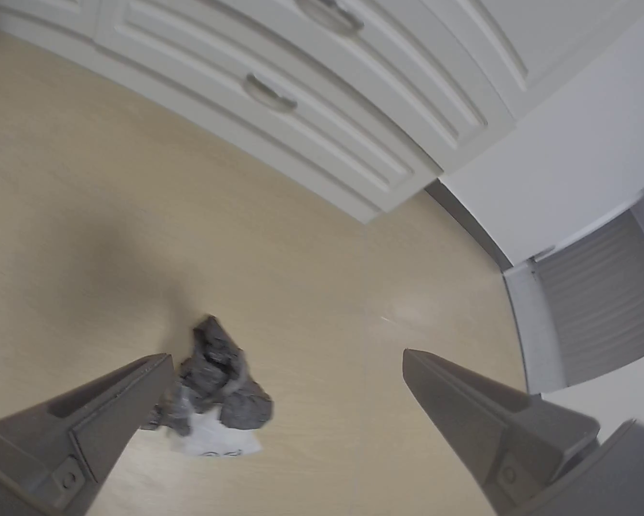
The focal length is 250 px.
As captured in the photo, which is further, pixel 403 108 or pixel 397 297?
pixel 397 297

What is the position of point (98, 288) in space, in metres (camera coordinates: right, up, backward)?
(-0.288, -0.047, -0.247)

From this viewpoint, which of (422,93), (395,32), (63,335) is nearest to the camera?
(63,335)

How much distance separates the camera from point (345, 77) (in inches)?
14.06

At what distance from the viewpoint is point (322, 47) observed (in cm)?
31.6

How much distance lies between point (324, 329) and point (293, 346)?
0.084 metres

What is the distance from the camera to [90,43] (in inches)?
10.04

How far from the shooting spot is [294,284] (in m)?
0.478

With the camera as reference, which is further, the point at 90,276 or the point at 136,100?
the point at 136,100

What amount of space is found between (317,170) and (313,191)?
2.61 inches

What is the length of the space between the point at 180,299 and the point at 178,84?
411 millimetres

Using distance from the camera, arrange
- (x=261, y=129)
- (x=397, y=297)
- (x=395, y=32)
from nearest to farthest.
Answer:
(x=395, y=32) → (x=261, y=129) → (x=397, y=297)

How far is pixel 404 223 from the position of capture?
3.062 ft

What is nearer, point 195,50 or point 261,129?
point 195,50

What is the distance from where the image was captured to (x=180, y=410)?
193 millimetres

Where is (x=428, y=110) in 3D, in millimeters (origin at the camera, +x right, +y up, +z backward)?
(201, 257, -394)

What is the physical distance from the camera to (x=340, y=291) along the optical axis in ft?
1.825

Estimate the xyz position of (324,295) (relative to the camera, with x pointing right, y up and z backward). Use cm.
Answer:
(0.6, -7.8, -51.9)

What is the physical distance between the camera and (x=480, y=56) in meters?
0.311

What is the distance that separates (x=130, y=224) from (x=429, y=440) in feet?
2.682

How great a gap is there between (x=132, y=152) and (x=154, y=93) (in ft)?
0.523

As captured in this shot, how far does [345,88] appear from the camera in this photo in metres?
0.373

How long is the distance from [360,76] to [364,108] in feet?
0.199
